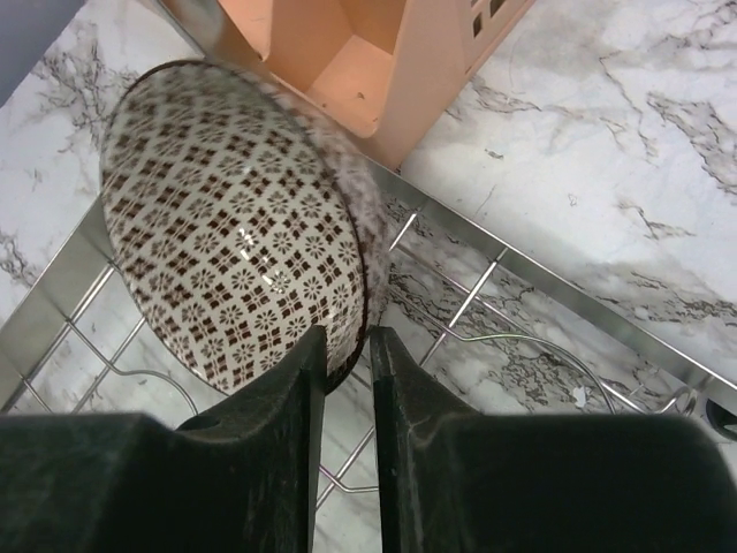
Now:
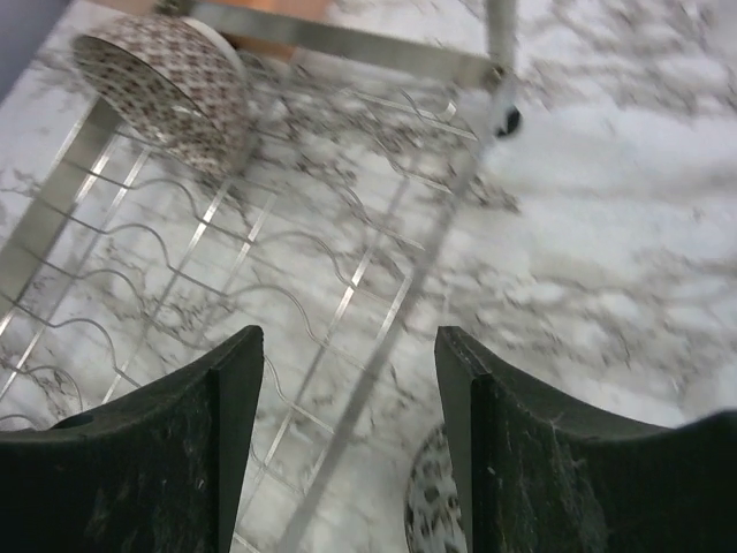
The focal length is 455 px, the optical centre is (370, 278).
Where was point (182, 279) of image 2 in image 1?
hidden
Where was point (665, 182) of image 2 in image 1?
out of view
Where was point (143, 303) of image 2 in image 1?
hidden
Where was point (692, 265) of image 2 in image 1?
out of view
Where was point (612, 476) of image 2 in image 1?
on the gripper
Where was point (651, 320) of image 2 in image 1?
out of view
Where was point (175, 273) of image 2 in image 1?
hidden
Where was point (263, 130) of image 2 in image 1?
hidden
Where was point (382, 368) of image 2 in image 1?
out of view
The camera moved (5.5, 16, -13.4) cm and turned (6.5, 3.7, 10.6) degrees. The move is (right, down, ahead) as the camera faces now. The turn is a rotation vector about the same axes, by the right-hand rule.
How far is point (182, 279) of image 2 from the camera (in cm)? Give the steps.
In image 1: hidden, so can't triangulate
Depth by eye ≈ 36.2 cm
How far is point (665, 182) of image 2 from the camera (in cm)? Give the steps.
In image 1: out of view, so can't triangulate
Depth by eye ≈ 28.4 cm
